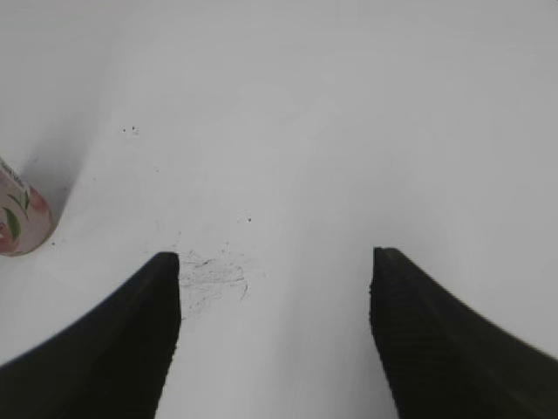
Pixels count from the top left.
The depth of the spot at pixel <44, 329> is 35.3 cm.
The camera depth at the spot at pixel <350, 139> is 43.5 cm.
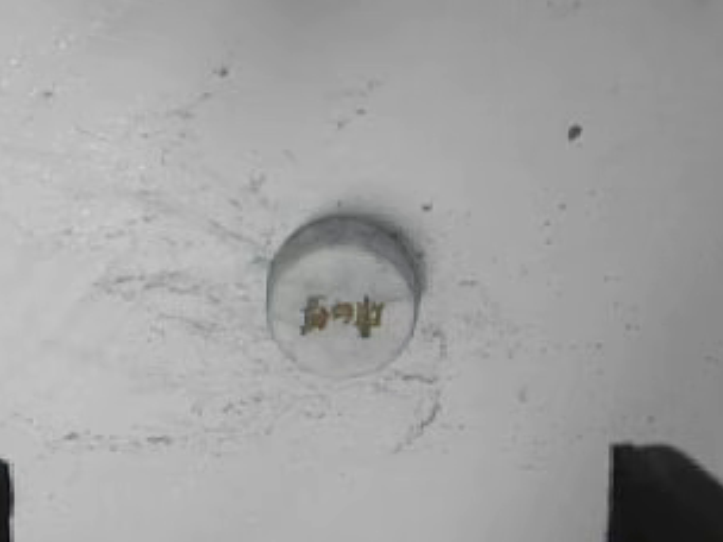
The depth of the spot at pixel <205, 146> is 21.3 cm.
The camera depth at the spot at pixel <712, 407> is 23.5 cm.
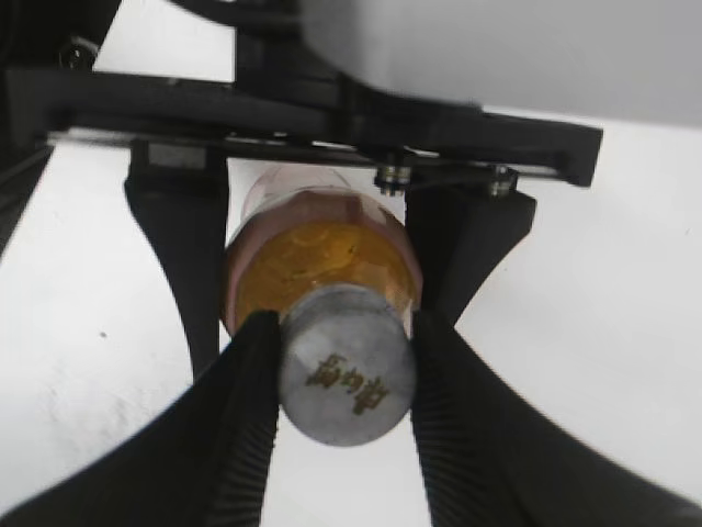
The depth of the spot at pixel <111, 358> is 30.8 cm.
The camera depth at the spot at pixel <522, 183> is 33.9 cm.
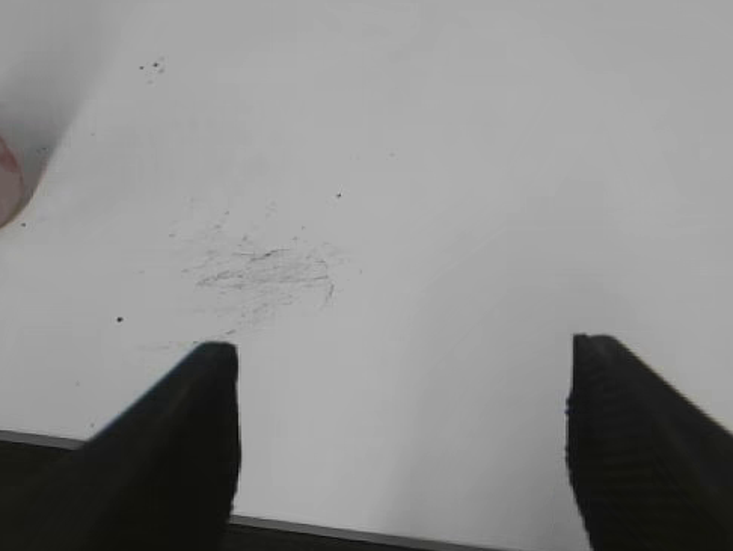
The depth of the spot at pixel <721, 224> is 40.6 cm.
The camera depth at the spot at pixel <400, 427> is 35.6 cm.
